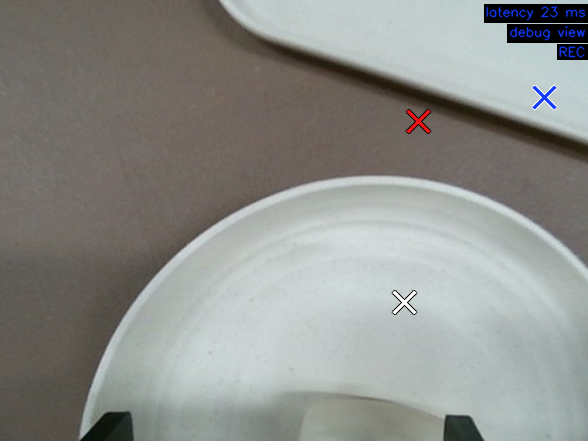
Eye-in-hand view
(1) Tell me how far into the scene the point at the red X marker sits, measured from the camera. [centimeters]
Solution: 20.5 cm
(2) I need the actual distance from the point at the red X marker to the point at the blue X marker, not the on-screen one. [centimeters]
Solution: 4.8 cm
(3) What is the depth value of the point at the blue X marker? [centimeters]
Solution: 19.9 cm
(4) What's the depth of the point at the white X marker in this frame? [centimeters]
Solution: 19.6 cm
